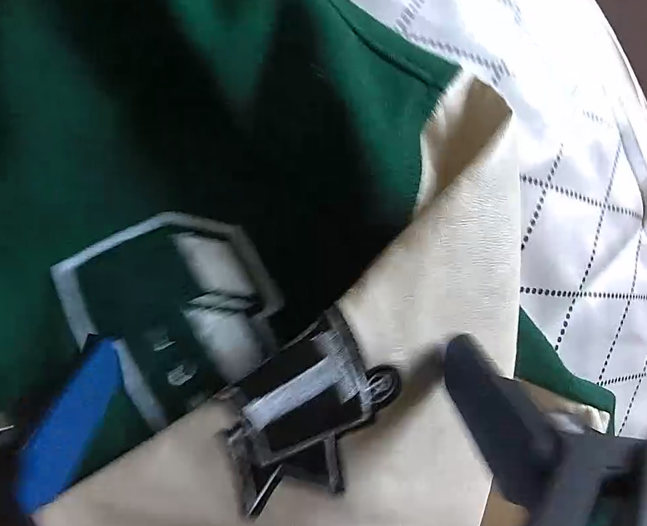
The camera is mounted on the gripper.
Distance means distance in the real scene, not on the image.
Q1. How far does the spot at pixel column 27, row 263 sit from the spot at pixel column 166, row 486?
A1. Around 84 mm.

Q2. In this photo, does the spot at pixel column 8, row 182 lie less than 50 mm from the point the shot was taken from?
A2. no

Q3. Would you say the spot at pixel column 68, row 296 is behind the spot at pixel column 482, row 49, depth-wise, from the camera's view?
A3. no

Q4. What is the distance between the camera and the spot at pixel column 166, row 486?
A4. Close to 109 mm.

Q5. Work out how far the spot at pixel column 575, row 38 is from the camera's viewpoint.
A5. I'd estimate 202 mm.

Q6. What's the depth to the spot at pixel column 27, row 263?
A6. Its depth is about 107 mm.

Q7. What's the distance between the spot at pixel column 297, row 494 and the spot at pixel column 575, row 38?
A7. Around 288 mm, point to point.

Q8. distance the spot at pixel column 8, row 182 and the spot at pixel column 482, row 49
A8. About 211 mm, straight-line.

